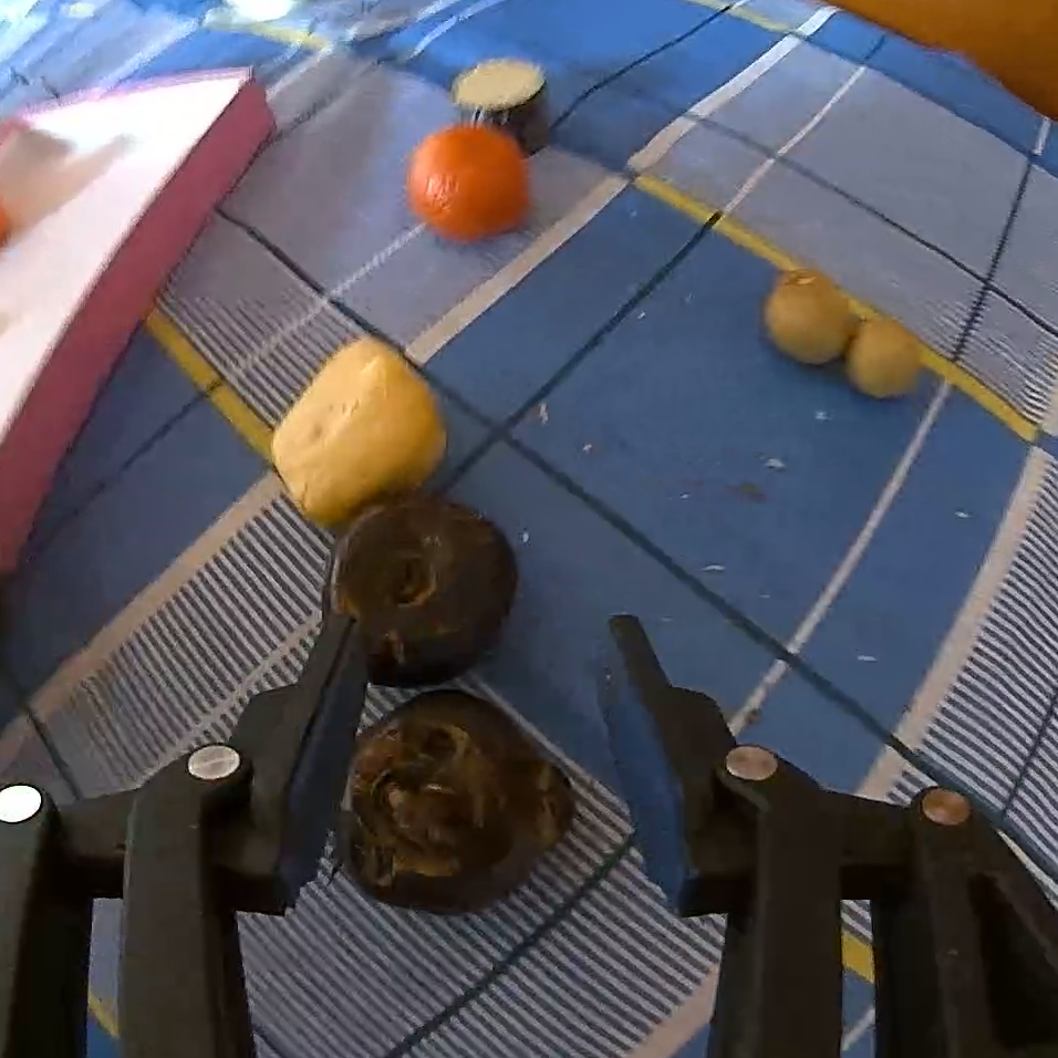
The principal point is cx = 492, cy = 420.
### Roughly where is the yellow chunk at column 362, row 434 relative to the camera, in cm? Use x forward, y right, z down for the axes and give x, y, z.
(15.9, -2.8, -0.4)

